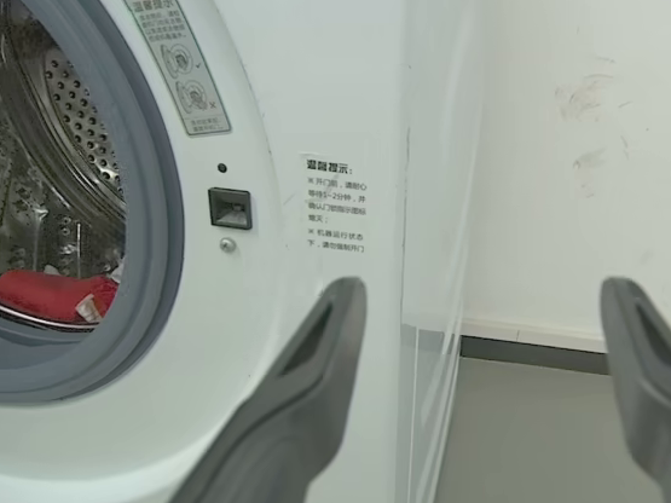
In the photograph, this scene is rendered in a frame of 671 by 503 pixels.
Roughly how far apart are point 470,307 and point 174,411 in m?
0.668

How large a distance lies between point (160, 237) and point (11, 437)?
236 millimetres

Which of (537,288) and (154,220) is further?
(537,288)

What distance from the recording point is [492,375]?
0.992 metres

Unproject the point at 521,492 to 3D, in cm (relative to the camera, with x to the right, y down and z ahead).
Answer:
(24.5, 32.4, 76.4)

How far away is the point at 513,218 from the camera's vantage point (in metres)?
0.928

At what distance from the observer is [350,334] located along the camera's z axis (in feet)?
0.339

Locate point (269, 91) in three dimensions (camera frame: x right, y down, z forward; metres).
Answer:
(-0.029, -0.075, 0.297)

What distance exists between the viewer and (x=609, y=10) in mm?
768

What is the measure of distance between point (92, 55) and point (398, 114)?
0.164m

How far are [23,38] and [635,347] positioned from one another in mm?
870

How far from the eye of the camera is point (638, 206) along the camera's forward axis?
0.852 meters

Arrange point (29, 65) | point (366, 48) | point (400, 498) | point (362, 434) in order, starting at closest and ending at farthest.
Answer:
1. point (366, 48)
2. point (362, 434)
3. point (400, 498)
4. point (29, 65)

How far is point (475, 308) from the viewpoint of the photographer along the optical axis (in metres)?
1.010

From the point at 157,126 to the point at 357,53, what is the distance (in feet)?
0.421

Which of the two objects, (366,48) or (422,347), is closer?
(366,48)

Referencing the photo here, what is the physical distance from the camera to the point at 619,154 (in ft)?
2.739

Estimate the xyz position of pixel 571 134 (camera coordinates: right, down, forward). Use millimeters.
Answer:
(349, -177, 848)

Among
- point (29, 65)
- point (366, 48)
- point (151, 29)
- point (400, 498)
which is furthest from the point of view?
point (29, 65)

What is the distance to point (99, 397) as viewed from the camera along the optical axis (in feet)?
1.488

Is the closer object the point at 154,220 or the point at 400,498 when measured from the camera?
the point at 154,220

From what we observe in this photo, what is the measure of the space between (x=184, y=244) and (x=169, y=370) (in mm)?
96

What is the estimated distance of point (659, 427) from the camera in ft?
0.251
